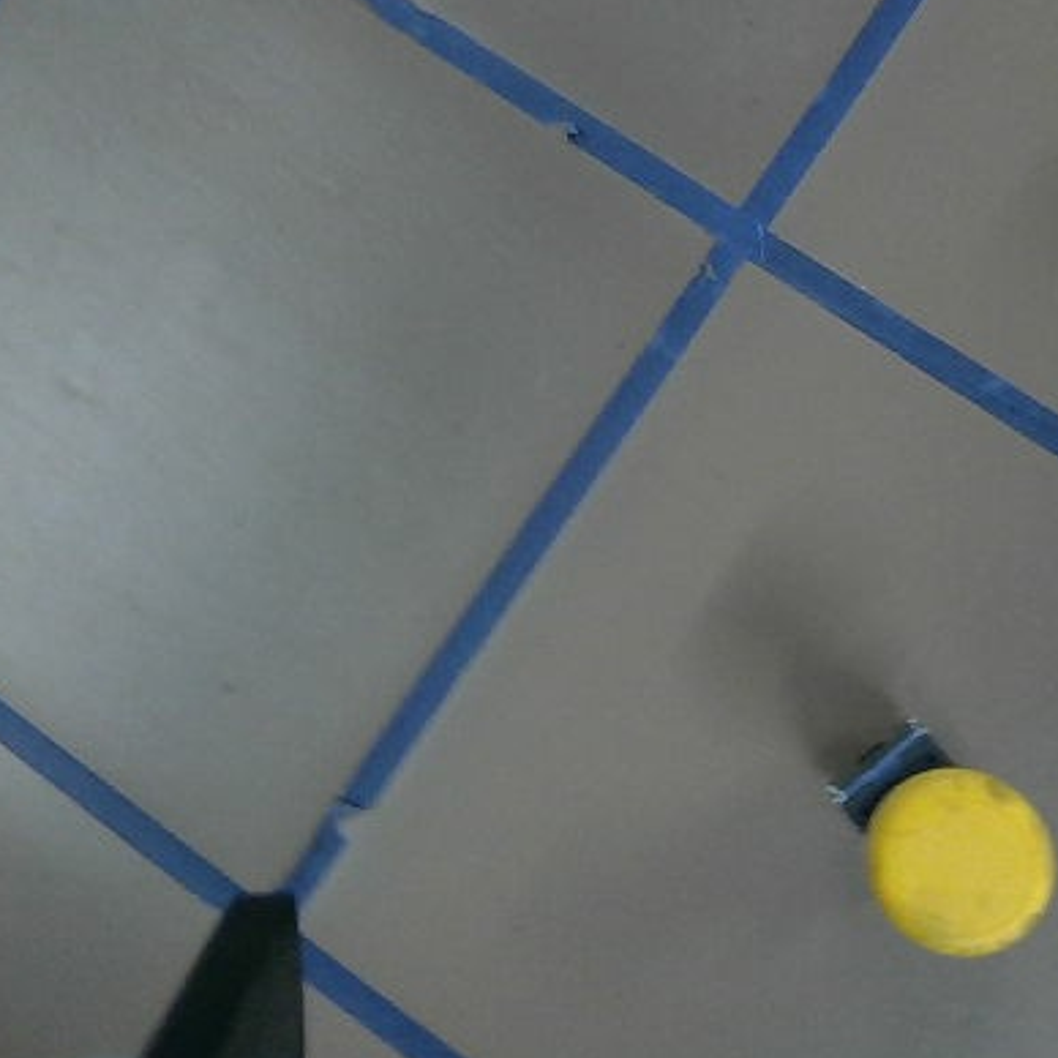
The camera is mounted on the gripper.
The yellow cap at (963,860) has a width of 4.0 centimetres.
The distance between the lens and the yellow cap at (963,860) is 28.0 centimetres.
